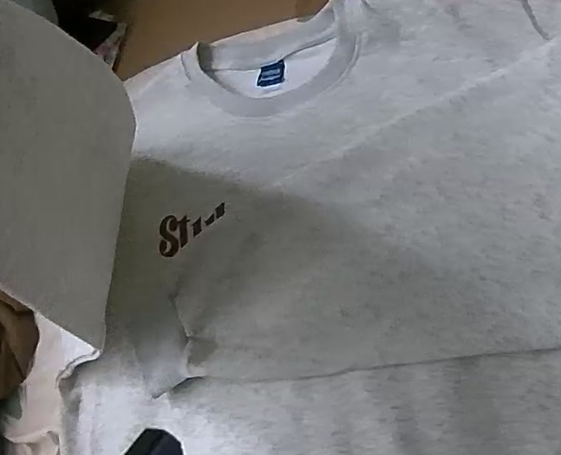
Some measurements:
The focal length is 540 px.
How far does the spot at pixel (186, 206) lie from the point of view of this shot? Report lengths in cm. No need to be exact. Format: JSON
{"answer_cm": 51}
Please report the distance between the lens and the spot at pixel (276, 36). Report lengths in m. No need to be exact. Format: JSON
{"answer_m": 0.51}
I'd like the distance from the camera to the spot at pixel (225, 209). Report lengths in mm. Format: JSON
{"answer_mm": 487}
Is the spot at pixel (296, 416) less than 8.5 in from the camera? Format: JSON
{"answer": false}
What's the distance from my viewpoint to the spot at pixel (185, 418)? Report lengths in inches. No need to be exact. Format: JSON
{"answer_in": 18}
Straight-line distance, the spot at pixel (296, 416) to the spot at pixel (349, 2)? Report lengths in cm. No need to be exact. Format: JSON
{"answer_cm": 36}
